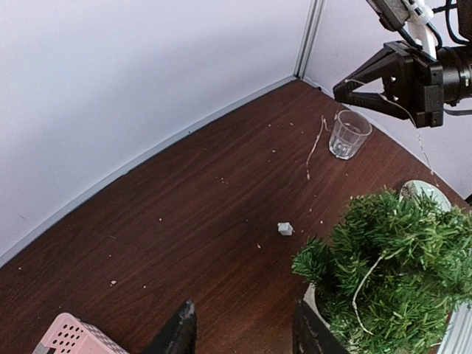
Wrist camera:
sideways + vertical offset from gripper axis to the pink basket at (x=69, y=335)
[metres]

Left by 0.243 metres and down by 0.207 metres

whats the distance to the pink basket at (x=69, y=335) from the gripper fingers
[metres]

Approx. 0.327 metres

